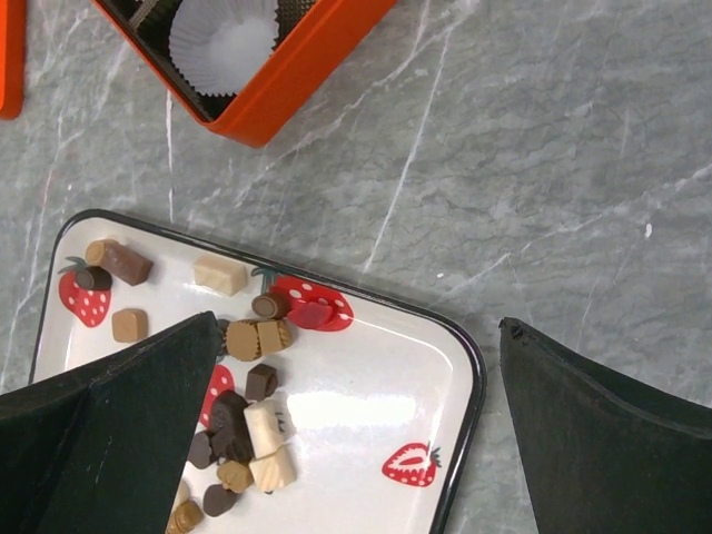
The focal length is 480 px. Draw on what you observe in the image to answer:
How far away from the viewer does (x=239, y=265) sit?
353mm

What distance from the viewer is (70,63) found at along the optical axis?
1.338 feet

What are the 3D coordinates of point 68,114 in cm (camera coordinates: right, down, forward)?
(-24.2, -12.9, 41.1)

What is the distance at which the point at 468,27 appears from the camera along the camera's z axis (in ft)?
1.02

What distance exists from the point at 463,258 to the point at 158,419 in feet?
0.79

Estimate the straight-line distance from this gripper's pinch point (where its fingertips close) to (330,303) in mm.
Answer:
191

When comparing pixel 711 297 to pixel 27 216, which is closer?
pixel 711 297

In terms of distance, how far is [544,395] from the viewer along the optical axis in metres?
0.11

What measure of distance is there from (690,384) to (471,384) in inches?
5.13

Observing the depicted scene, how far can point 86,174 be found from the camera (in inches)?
16.04

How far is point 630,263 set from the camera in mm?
289

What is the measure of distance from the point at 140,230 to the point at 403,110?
0.727 feet

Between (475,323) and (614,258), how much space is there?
95mm

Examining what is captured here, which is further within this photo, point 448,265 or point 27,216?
point 27,216

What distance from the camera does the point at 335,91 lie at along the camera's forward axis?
0.34 m

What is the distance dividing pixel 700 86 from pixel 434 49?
16.2 centimetres

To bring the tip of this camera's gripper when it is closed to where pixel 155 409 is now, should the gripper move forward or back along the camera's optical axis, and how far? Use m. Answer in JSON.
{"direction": "back", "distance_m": 0.039}

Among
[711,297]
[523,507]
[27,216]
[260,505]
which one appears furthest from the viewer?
[27,216]

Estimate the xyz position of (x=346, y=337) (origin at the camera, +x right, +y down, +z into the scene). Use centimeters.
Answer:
(-0.6, 5.0, 34.1)

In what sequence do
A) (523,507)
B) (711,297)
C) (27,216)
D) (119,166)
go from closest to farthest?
(711,297)
(523,507)
(119,166)
(27,216)

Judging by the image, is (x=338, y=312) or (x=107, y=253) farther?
(x=107, y=253)

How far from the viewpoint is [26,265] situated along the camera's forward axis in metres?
0.43

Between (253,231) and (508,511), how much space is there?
264 mm

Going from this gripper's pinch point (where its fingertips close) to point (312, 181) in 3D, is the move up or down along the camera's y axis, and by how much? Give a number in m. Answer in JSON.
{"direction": "up", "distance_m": 0.079}

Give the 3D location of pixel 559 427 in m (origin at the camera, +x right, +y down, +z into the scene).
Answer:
(0.043, 0.034, 0.099)

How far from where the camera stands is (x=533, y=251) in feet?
1.00

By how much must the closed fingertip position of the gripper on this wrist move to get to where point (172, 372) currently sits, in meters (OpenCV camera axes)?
(-0.045, 0.008, -0.029)
